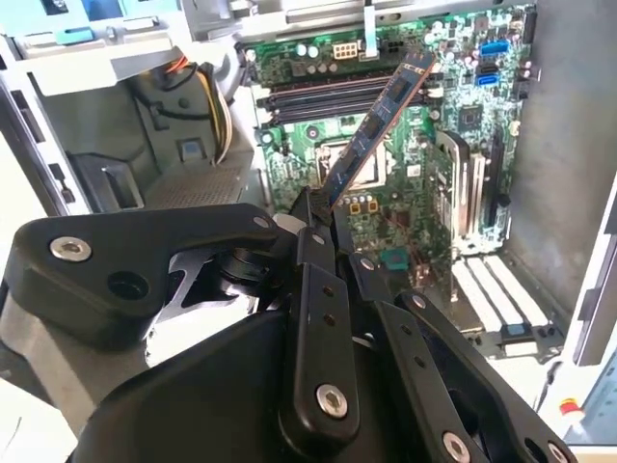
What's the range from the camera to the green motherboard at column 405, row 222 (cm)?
I'd estimate 40.8 cm.

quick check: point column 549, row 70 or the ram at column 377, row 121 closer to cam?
the ram at column 377, row 121

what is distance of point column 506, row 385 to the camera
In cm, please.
I'd estimate 9.0 cm.

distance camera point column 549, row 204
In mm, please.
Depth: 332 mm.

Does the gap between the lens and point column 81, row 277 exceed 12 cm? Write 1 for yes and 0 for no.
0

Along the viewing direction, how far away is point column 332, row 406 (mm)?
Somewhere near 61 mm.

